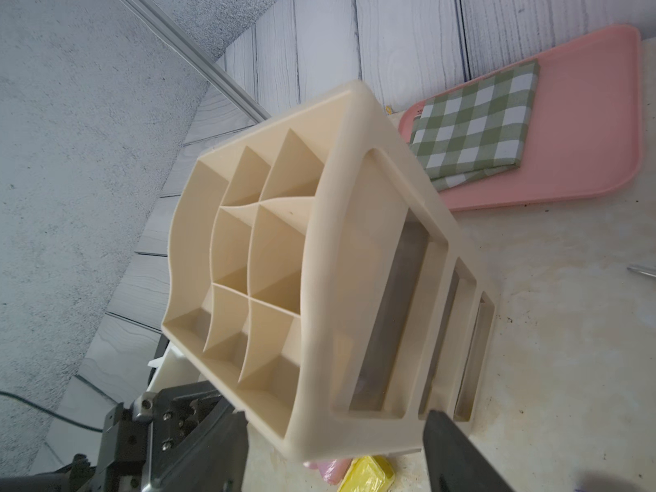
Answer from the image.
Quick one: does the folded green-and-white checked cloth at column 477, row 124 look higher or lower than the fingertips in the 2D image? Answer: higher
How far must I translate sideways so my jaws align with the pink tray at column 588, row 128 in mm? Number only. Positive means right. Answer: 280
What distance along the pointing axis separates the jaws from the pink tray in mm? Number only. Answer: 280
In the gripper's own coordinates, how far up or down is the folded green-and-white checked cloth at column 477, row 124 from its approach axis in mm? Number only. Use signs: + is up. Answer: 74
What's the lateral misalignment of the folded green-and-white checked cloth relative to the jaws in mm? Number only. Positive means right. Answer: 195
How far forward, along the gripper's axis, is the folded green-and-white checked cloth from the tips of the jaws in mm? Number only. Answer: 369
